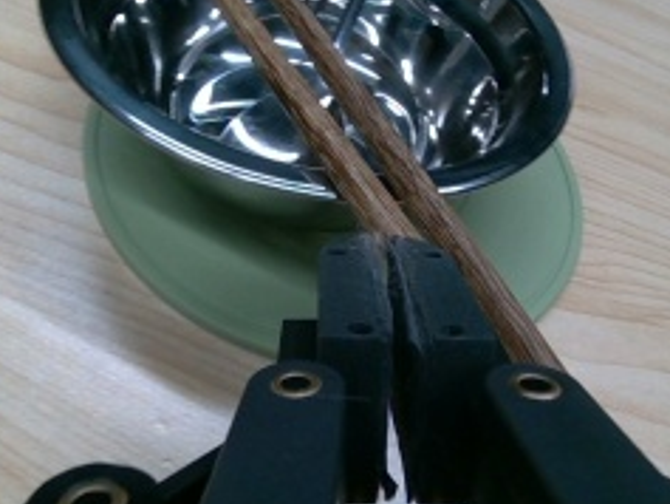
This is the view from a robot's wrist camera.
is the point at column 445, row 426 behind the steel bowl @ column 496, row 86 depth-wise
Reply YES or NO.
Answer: NO
